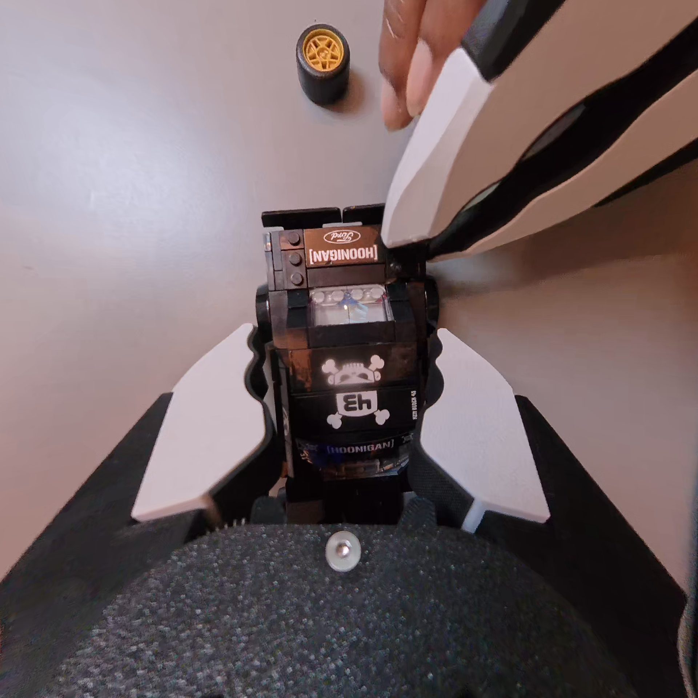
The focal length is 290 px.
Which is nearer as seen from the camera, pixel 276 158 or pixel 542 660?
pixel 542 660

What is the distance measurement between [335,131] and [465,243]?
0.302 ft

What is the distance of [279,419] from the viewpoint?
0.12 meters

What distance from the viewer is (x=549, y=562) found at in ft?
0.17

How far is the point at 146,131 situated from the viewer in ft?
0.45

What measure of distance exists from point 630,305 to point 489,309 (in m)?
0.08

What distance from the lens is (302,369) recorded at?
11.0 centimetres

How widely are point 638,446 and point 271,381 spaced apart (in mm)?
206

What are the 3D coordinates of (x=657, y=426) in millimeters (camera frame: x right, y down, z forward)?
(173, 44, 164)

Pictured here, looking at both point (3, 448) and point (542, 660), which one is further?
point (3, 448)

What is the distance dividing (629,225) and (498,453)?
0.17 metres

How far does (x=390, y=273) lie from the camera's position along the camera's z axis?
0.12 meters

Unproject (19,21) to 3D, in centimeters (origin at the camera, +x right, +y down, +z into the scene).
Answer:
(-14.8, -14.7, 13.1)

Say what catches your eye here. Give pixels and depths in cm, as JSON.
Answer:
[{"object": "black lego car", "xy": [343, 377], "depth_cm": 11.0}, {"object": "grey table", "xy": [132, 189], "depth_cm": 13.9}, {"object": "loose gold-rimmed wheel", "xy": [323, 73], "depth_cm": 12.8}]

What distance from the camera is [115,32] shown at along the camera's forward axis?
135 millimetres

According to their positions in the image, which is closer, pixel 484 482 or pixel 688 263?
pixel 484 482

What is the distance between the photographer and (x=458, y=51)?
0.209 ft

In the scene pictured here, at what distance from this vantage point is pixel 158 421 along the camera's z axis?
77mm
